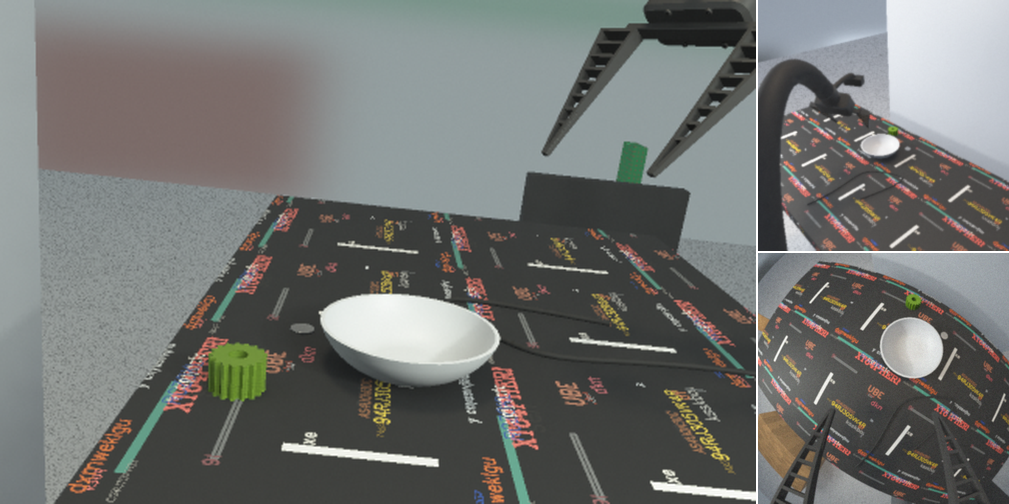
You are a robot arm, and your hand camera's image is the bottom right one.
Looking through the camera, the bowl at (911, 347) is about 0.272 m away.
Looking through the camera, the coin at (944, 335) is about 0.271 m away.
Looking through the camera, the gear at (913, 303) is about 0.258 m away.
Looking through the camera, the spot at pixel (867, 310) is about 0.289 m away.
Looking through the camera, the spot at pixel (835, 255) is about 1.361 m away.
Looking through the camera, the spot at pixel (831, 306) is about 0.297 m away.
